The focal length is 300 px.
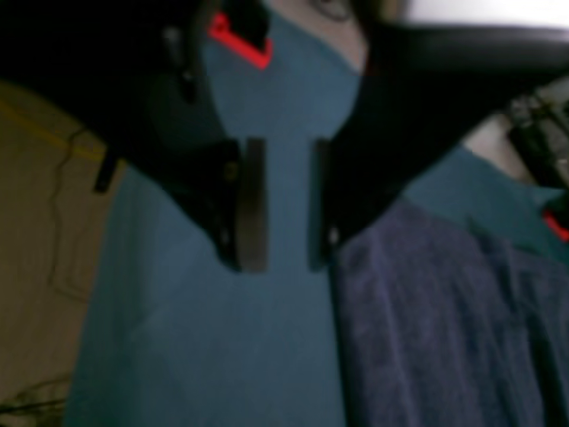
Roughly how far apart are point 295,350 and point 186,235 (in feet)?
0.236

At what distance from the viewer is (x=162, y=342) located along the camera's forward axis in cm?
11.2

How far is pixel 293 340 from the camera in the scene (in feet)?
0.464

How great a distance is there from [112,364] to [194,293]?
0.110ft

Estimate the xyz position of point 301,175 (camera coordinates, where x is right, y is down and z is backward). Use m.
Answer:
(0.012, -0.026, -0.201)

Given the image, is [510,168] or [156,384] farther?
[510,168]

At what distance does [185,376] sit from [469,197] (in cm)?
35.7

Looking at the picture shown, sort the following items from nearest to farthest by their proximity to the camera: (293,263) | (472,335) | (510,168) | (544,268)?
(293,263) → (472,335) → (544,268) → (510,168)

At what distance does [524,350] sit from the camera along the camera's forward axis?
0.852 ft

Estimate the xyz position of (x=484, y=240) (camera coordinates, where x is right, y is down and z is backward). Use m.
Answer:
(0.202, 0.027, -0.318)

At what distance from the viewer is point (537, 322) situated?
0.294 meters

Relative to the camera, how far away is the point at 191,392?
0.356 feet

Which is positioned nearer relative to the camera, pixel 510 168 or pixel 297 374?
pixel 297 374

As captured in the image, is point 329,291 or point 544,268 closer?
point 329,291

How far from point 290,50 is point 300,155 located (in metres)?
0.109

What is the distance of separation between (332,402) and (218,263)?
0.079 meters

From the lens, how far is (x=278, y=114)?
214 millimetres

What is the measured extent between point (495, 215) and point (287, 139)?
31.4cm

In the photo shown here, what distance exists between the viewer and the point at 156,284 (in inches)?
4.75

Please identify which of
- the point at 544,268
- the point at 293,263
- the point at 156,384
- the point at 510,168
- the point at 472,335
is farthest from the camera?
the point at 510,168

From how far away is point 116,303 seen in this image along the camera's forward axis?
11.3 cm

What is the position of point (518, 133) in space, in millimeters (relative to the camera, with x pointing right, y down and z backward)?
(499, -170, -677)

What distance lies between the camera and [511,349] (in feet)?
0.811
